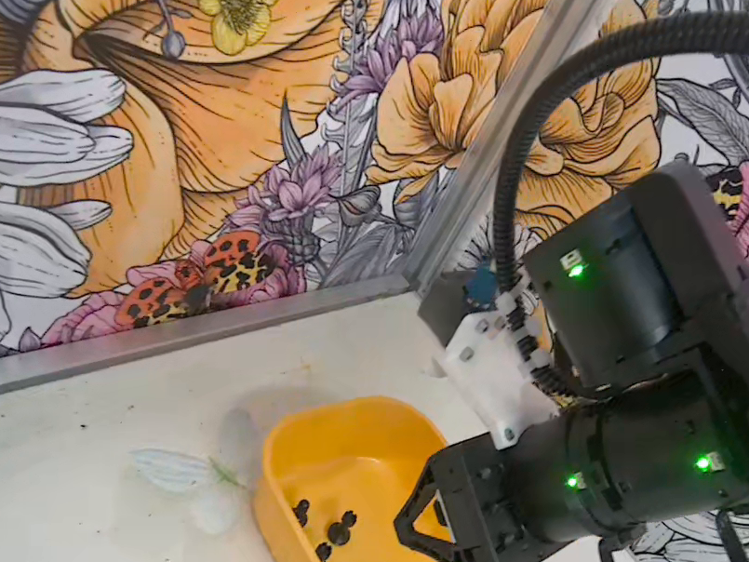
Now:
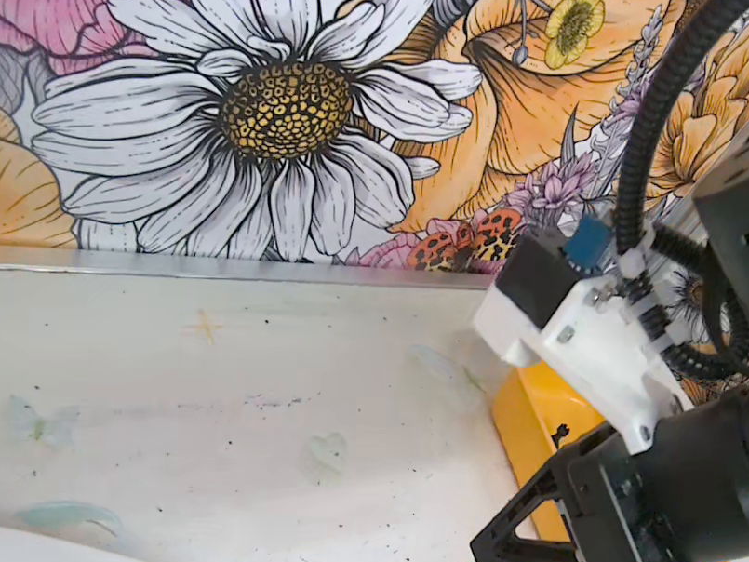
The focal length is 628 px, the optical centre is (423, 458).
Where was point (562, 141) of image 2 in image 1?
[282, 140]
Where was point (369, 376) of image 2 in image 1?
[62, 527]
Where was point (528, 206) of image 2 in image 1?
[265, 221]
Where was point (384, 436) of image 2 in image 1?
out of view
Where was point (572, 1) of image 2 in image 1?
out of view
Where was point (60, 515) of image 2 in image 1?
out of view
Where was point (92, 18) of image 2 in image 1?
out of view
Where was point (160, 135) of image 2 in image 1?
out of view
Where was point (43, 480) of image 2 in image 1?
out of view
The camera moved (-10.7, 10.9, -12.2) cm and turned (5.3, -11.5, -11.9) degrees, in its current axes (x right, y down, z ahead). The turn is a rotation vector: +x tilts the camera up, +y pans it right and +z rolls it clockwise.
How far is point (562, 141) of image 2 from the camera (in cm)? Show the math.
Match in image 1: (282, 140)
Lens distortion: small, but non-square pixels can throw off triangulation
Depth ≈ 64.4 cm
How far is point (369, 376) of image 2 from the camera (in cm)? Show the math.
Match in image 1: (62, 527)
Lens distortion: small
Without the rotation = (62, 527) rotated by (-5.3, 11.5, 11.9) degrees = (200, 520)
Disparity in x = 200 − 369 = -169 px
Pixels from centre = 200 − 423 = -223 px
Depth = (focal length × move right − pixels from centre × move ahead) ÷ disparity = (628 × (-10.7) − (-223) × (-12.2)) ÷ (-169) = (-6719.6 − 2720.6) ÷ (-169) = -9440.2 ÷ (-169) = 55.9 cm
